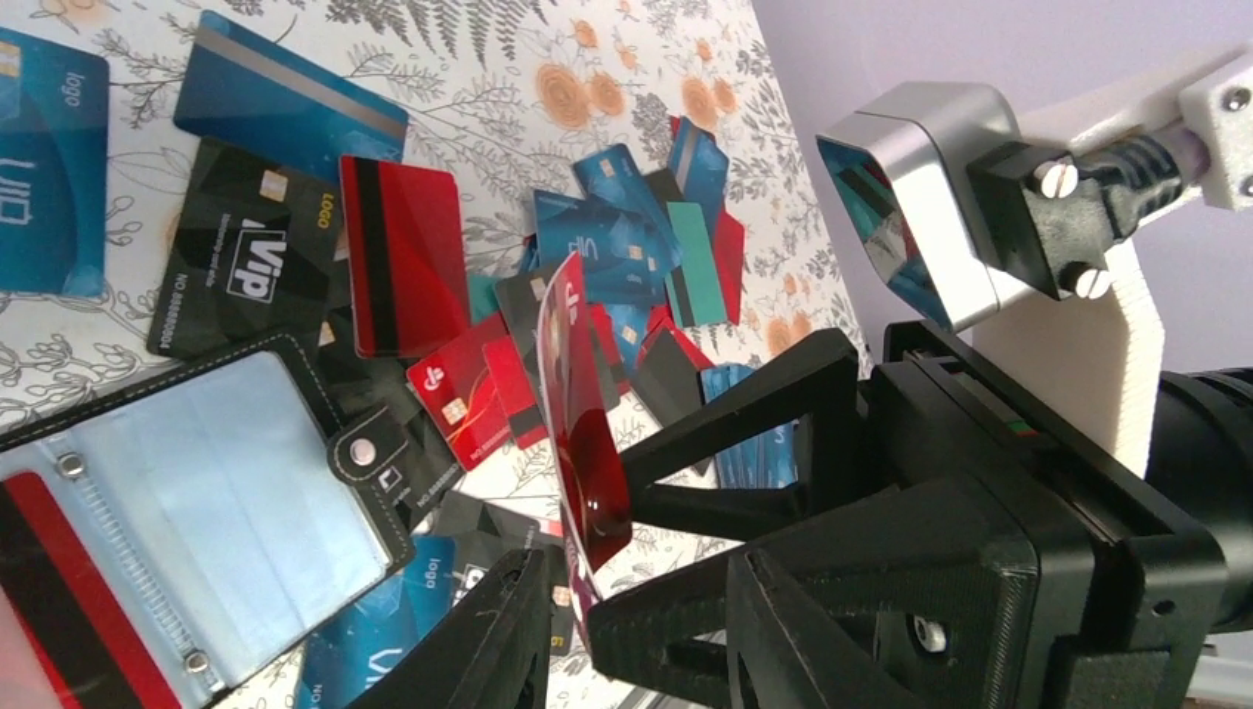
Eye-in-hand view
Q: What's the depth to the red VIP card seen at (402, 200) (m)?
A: 0.285 metres
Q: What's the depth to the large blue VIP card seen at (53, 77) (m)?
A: 0.207 metres
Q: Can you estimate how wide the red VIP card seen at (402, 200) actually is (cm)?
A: 5.2 centimetres
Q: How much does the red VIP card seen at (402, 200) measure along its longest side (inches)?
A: 3.5 inches
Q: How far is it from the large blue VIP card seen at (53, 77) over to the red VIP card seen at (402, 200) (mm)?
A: 119 millimetres
